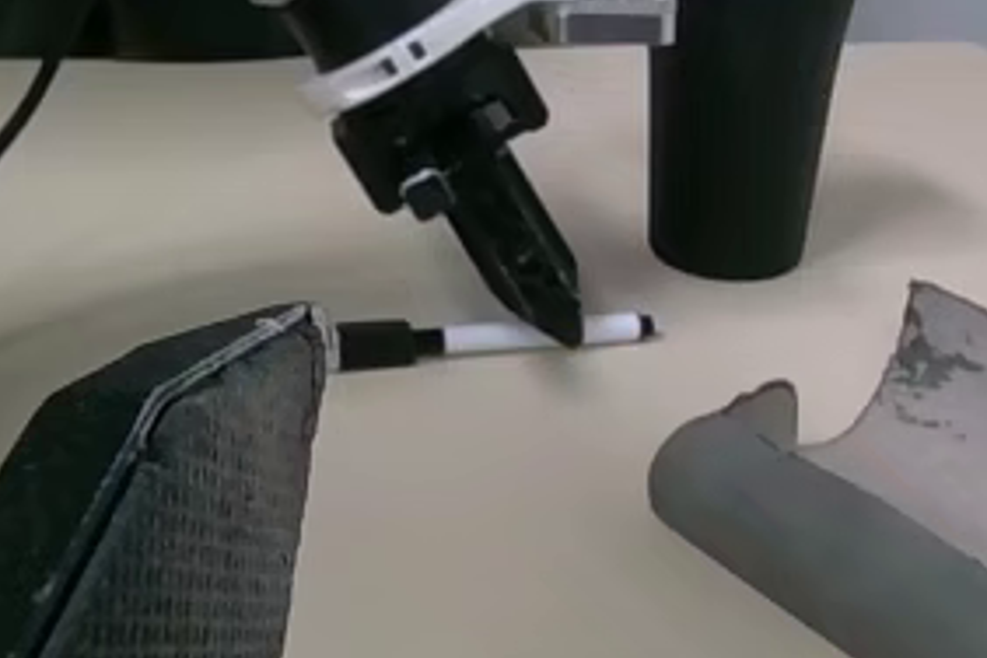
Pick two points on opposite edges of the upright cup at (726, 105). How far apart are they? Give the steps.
Physical size: about 6.3 cm
Edge pixels: (649, 105), (827, 105)
Size in pixels = 827 - 649 = 178 px
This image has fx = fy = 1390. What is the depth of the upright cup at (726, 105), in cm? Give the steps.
Distance = focal length * physical size / size in pixels = 1390 * 6.3 / 178 = 49.2 cm
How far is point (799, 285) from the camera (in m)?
0.514
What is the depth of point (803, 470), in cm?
33.2
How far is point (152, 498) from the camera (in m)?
0.070
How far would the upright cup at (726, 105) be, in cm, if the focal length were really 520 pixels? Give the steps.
Distance = focal length * physical size / size in pixels = 520 * 6.3 / 178 = 18.4 cm
